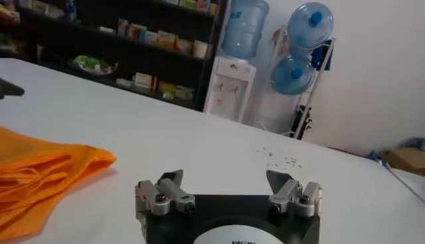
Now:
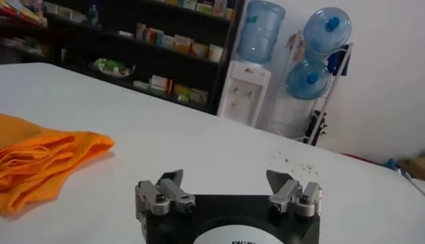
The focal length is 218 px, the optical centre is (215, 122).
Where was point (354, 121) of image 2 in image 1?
[338, 114]
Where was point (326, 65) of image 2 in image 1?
[310, 60]
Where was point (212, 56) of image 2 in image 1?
[197, 52]
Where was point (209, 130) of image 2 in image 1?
[192, 127]
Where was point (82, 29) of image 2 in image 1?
[59, 25]
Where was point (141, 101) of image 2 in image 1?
[121, 98]
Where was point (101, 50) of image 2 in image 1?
[81, 47]
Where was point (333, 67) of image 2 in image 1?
[317, 62]
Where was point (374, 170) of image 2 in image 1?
[357, 162]
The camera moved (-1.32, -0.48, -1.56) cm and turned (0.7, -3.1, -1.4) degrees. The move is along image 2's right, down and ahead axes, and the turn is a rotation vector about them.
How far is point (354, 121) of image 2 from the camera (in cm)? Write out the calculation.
Same point in image 1: (338, 114)
Lens distortion: small
Without the rotation = (338, 114) rotated by (-0.7, 3.1, 1.4) degrees = (354, 120)
Shift in y = 120 − 121 = -1 px, too small to triangulate
Estimated depth ≈ 183.7 cm
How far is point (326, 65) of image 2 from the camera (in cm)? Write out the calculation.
Same point in image 1: (310, 60)
Lens distortion: small
Without the rotation = (310, 60) rotated by (-0.7, 3.1, 1.4) degrees = (326, 64)
Shift in y = 64 − 65 = -1 px, too small to triangulate
Estimated depth ≈ 150.4 cm
